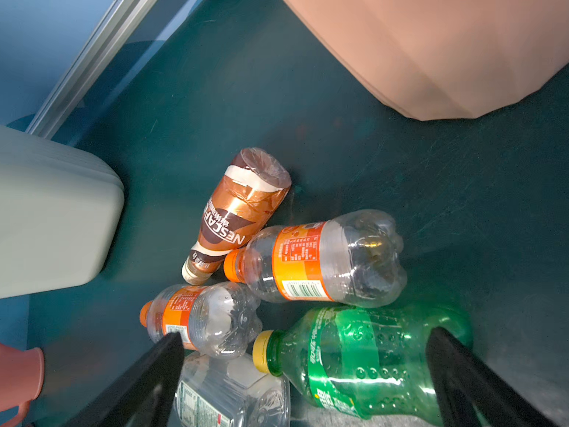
Suppose the frame were flipped horizontally; would the brown bottle near [249, 194] then be rightward of the green bottle near [350, 355]?
a. yes
b. no
a
Measuring in pixels up from the bottom edge of the photo, is the green bottle near [350, 355] at a lesser height than the brown bottle near [249, 194]?
a. no
b. yes
b
In a Ken Burns effect going from the green bottle near [350, 355] to the brown bottle near [249, 194], does the view drift right or left?
a. left
b. right
a
